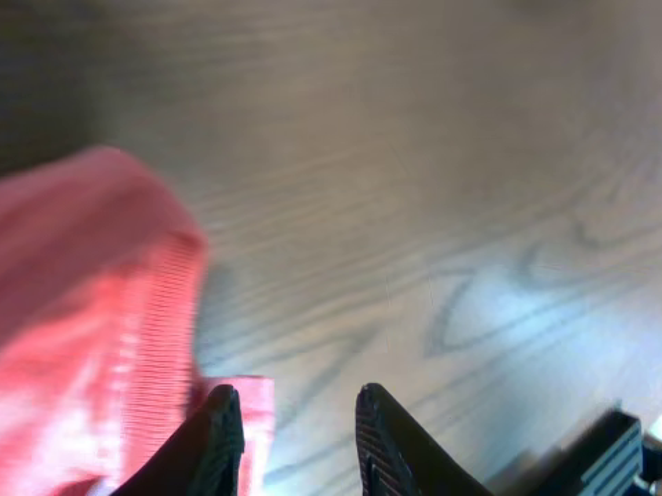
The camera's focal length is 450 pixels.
Does the cloth at (13, 263) lie closer than 30 millimeters to the tips of the claw? Answer yes or no.
no
